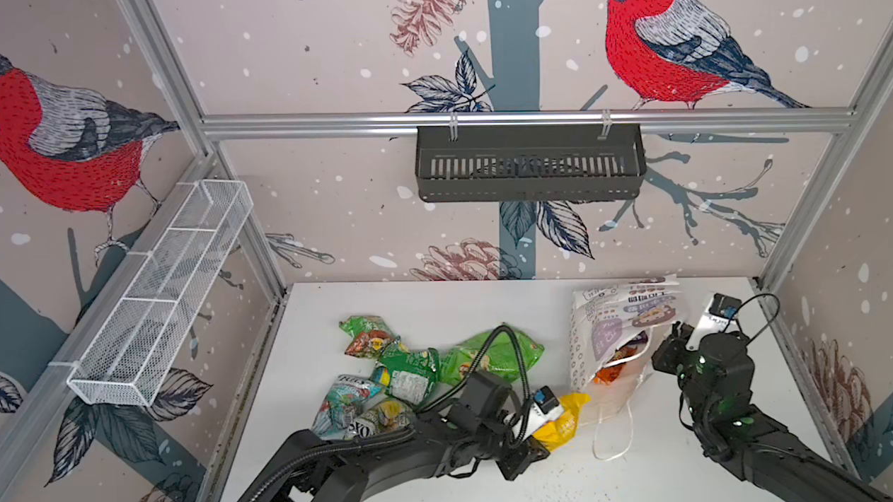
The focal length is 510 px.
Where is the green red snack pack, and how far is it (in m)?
(369, 335), 1.056 m
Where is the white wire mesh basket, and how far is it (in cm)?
(122, 366), 70.0 cm
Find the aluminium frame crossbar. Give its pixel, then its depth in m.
(211, 124), 0.934 m
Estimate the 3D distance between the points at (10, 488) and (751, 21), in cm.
119.8
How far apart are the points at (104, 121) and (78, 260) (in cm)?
21.5
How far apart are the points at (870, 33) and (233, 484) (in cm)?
133.6
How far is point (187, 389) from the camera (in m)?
0.94
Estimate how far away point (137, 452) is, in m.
0.81
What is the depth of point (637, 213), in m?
1.14
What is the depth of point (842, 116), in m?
0.93
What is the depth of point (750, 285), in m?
1.24
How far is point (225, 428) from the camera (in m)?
1.04
